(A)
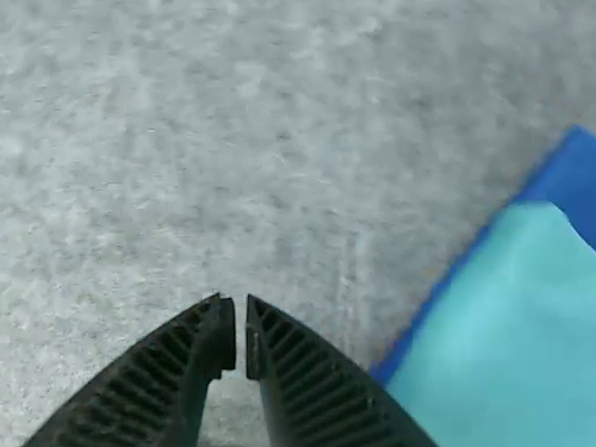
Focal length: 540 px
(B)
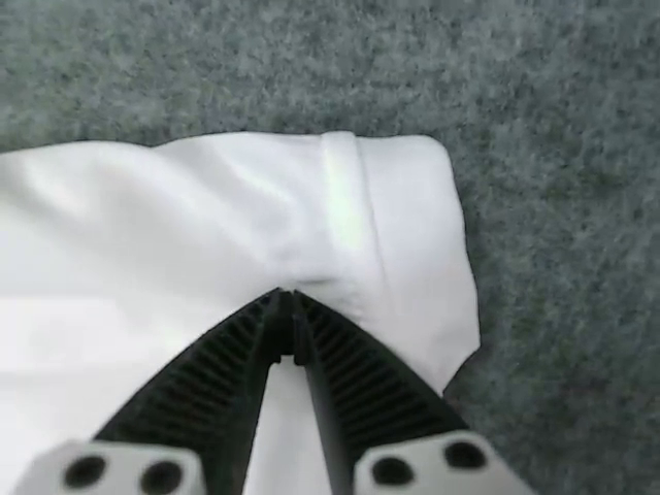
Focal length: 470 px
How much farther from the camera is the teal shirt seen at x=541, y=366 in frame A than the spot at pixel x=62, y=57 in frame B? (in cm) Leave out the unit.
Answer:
9.4
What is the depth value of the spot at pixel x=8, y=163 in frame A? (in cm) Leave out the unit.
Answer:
22.5
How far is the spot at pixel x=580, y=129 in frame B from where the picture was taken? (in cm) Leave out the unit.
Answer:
11.5
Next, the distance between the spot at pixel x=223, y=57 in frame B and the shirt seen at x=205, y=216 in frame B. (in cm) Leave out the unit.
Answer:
3.9
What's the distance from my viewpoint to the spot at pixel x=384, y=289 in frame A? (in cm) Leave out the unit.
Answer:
24.4
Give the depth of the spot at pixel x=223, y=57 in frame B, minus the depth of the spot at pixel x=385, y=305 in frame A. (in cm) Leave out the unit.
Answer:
-13.1
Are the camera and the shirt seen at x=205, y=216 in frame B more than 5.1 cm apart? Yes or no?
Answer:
yes
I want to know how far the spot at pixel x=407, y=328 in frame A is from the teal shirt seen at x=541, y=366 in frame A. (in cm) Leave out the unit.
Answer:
5.8
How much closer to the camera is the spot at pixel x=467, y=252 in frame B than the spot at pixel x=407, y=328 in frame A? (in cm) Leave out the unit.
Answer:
12.6
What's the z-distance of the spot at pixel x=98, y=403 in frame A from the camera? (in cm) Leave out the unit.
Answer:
9.2
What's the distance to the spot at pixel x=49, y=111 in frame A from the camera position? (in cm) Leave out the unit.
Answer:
22.2
